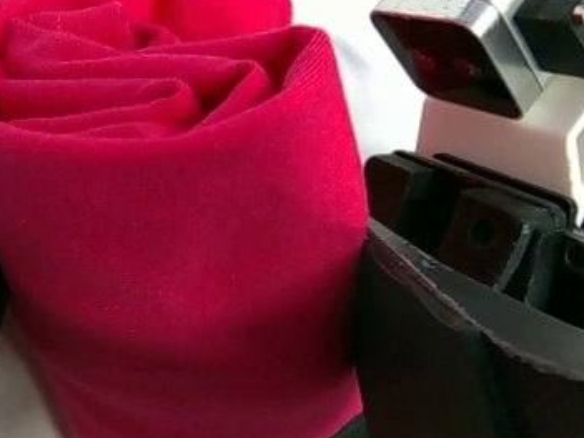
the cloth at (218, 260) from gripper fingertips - 37 mm
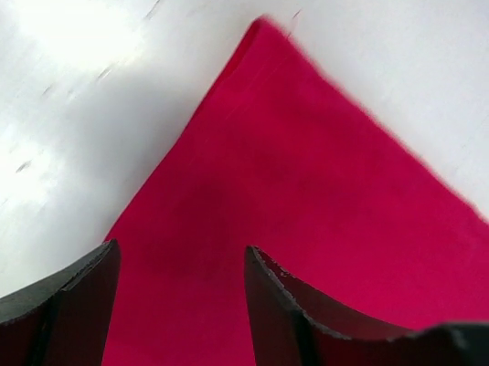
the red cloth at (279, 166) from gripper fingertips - 90 mm
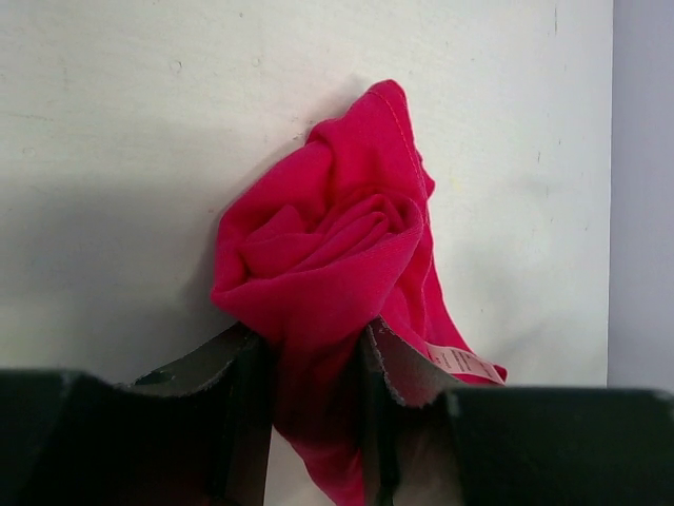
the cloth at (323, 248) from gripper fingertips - 24 mm
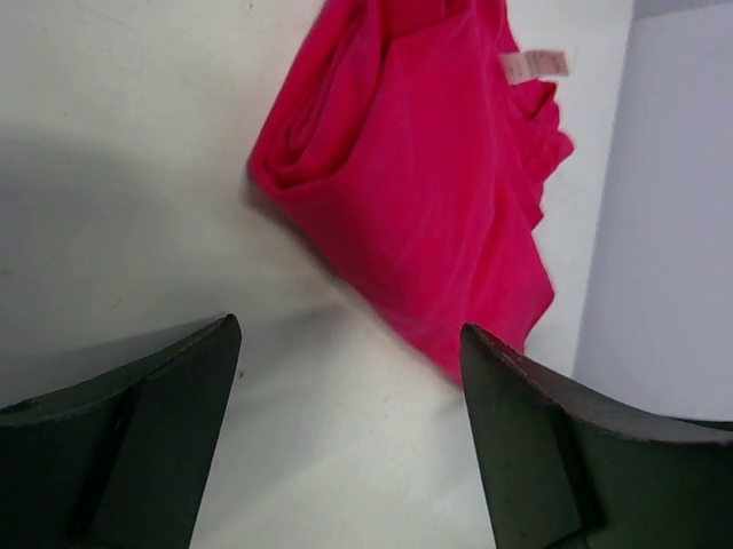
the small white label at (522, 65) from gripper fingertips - 215 mm
